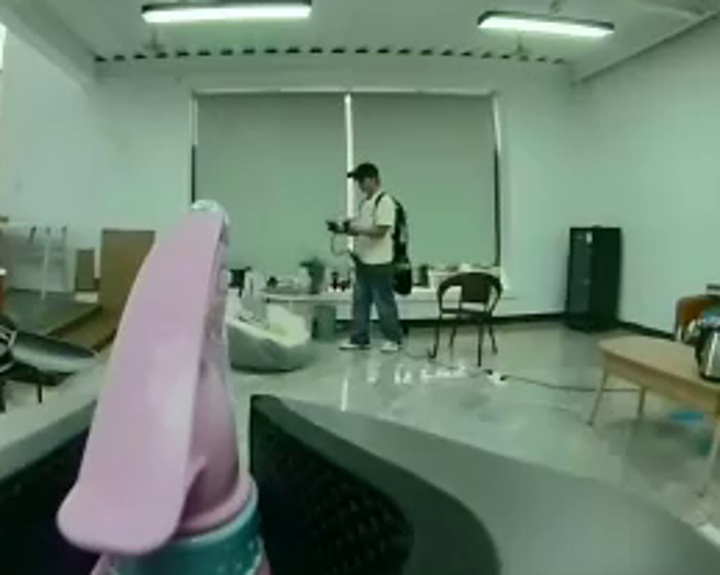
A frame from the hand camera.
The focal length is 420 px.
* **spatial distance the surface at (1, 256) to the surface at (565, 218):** 6.4 m
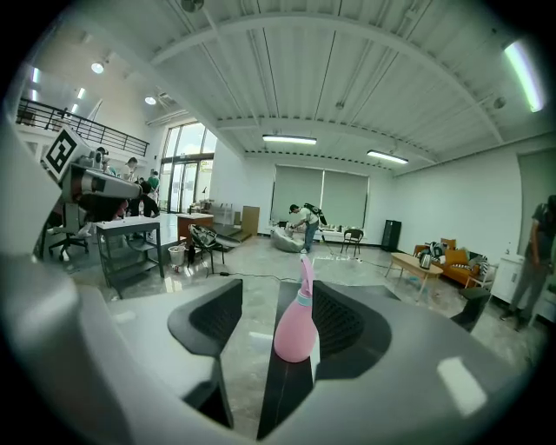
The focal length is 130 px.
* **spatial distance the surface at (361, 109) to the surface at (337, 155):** 2.2 m
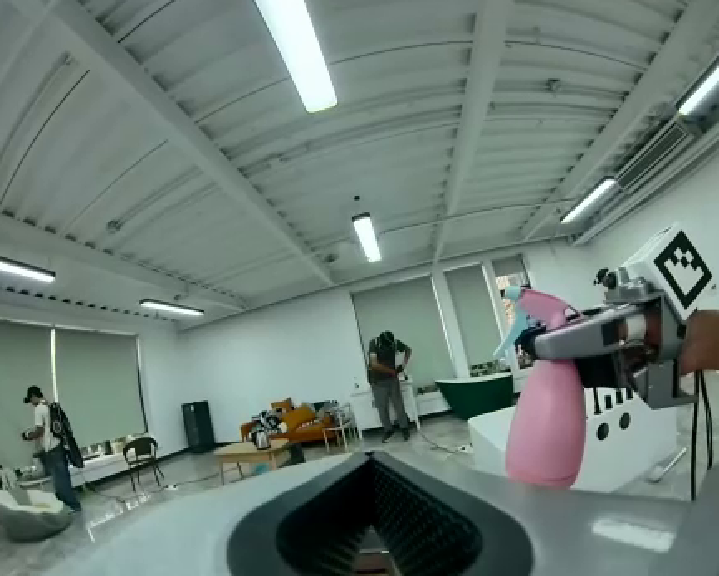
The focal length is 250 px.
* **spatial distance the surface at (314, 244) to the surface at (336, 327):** 1.8 m
